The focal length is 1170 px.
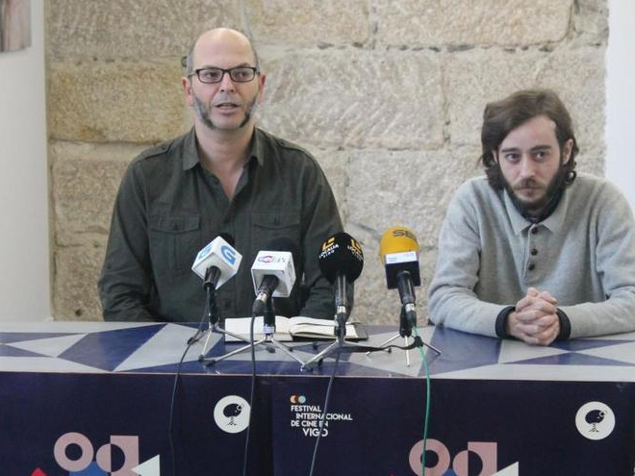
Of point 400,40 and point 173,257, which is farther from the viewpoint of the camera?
point 400,40

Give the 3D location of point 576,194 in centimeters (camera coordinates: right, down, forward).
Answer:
(66, -11, 299)

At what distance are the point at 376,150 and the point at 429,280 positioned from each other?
0.61m

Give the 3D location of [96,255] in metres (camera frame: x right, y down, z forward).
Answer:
(-0.98, 0.08, 5.20)

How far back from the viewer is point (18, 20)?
4.73 metres

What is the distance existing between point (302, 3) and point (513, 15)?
0.89m

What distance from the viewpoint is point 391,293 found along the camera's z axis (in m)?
5.09

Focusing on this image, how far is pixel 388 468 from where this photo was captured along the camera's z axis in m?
2.34

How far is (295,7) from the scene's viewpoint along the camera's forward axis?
4.95 m

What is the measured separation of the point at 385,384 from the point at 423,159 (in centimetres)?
275

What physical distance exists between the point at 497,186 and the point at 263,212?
2.35ft

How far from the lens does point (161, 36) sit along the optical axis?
16.4 ft

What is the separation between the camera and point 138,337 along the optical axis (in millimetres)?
2749

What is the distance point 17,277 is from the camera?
4.84 metres

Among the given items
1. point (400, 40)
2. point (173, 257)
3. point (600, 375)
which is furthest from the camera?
point (400, 40)

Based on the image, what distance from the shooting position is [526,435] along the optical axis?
2.31 m

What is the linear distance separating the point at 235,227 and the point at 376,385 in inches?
45.2

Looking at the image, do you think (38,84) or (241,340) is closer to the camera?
(241,340)

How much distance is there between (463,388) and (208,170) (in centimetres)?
134

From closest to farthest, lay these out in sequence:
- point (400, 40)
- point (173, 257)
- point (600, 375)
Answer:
point (600, 375) → point (173, 257) → point (400, 40)

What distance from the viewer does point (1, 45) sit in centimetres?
455

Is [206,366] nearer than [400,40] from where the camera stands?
Yes

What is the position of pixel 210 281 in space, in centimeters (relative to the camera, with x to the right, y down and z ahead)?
(-22, 9, 241)
